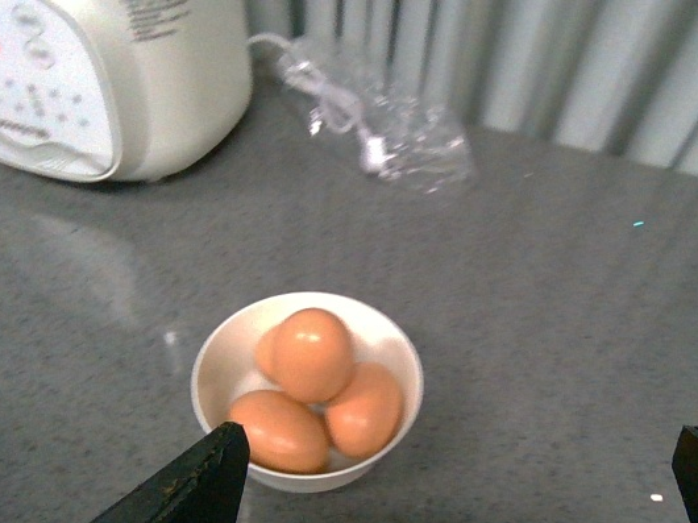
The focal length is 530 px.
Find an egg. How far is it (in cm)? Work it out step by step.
Location: (286, 435)
Edges: (279, 391), (279, 470)
Apparent size = 470 - 391 = 79 px
Actual size ≈ 4.1 cm
Distance from the camera = focal length * actual size / apparent size = 530 * 4.1 / 79 = 27.5 cm
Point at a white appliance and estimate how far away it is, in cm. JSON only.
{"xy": [108, 88], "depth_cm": 33.7}
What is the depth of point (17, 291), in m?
0.343
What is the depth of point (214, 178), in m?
0.457
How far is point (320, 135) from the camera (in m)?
0.528
